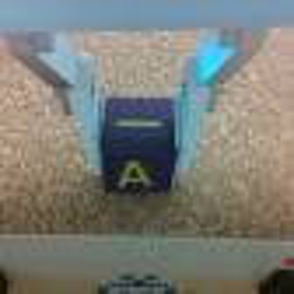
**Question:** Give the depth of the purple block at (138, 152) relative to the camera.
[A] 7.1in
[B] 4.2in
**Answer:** A

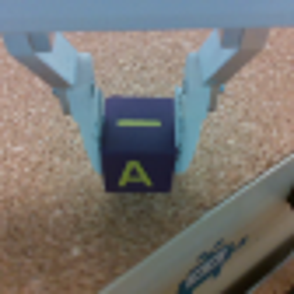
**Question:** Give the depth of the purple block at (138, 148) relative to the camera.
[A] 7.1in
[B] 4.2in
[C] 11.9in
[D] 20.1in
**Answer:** A

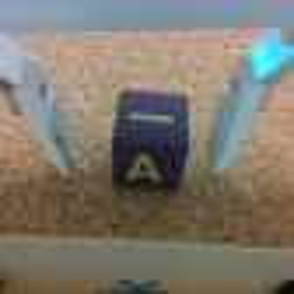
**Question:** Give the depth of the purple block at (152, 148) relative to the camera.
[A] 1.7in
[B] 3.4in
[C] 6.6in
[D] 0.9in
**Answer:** C

